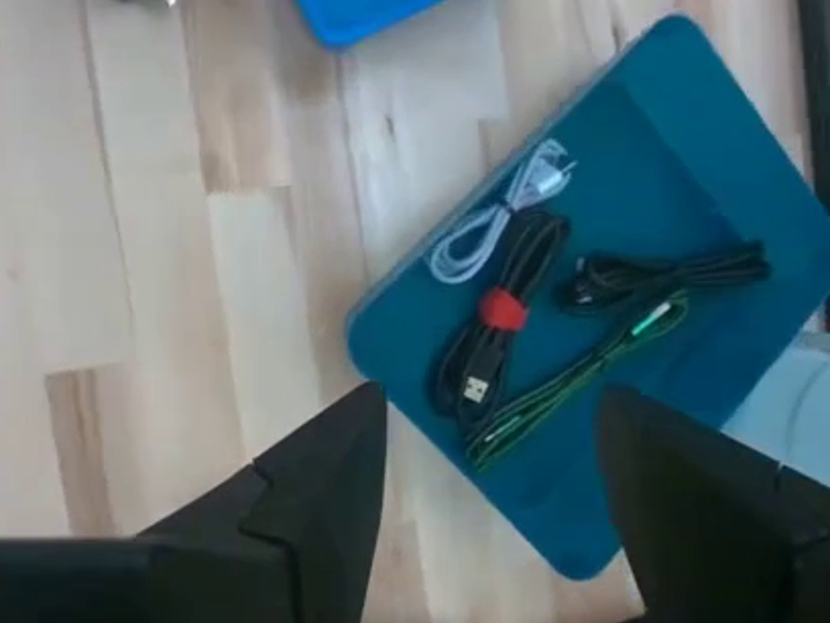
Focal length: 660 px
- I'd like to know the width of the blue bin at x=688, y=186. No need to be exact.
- 26 centimeters.
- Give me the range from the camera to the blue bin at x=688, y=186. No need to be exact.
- 43 centimeters.
